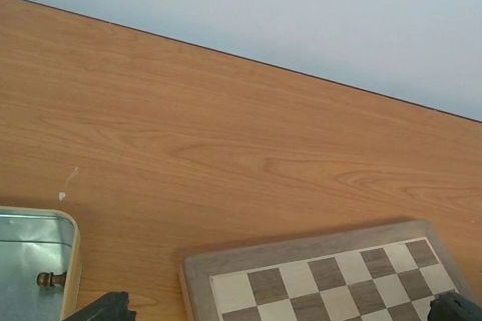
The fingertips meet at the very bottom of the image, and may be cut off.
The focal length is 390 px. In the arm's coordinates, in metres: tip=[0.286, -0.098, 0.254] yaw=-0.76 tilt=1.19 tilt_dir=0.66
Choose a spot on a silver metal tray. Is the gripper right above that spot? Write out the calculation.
Silver metal tray: pixel (10, 245)
Spot straight below the gripper: below the picture
Gap right in the picture ~ -0.145 m
Gap up in the picture ~ 0.126 m
Picture right, in the arm's axes = (cos(yaw), sin(yaw)) = (cos(-0.76), sin(-0.76)) = (0.725, -0.689)
Picture up, in the arm's axes = (-sin(yaw), cos(yaw)) = (0.689, 0.725)
Move = gap right * picture right + gap up * picture up = -0.145 * (0.725, -0.689) + 0.126 * (0.689, 0.725) = (-0.018, 0.191) m
New position = tip + move = (0.286, -0.098) + (-0.018, 0.191) = (0.268, 0.093) m
Length of the move = sqrt((-0.018)**2 + 0.191**2) = 0.192 m
Lined up (within 0.02 m)? 0.192 >= 0.02, so no
